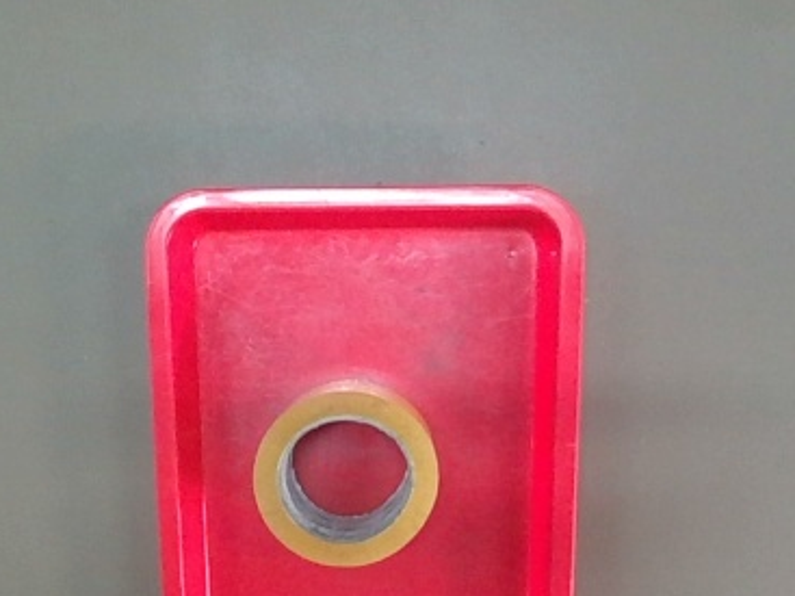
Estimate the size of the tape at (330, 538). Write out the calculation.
Physical size ≈ 11.4 cm
Opposite edges: (259, 510), (432, 441)
Apparent size = √((432 - 259)² + (510 - 441)²) = 186 px
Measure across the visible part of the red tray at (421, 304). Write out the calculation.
Physical size ≈ 26.3 cm
Opposite edges: (157, 445), (577, 445)
Apparent size = 577 - 157 = 420 px
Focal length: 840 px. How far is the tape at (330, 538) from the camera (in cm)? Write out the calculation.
Depth = focal length × physical size / apparent size = 840 × 11.4 / 186 = 51.5 cm
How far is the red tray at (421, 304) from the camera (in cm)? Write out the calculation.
Depth = focal length × physical size / apparent size = 840 × 26.3 / 420 = 52.6 cm
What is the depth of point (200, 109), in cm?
52.1
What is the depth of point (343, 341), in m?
0.541
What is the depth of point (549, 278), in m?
0.515
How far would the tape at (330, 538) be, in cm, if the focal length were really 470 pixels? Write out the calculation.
Depth = focal length × physical size / apparent size = 470 × 11.4 / 186 = 28.8 cm
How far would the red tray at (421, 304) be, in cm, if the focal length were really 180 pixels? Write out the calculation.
Depth = focal length × physical size / apparent size = 180 × 26.3 / 420 = 11.3 cm
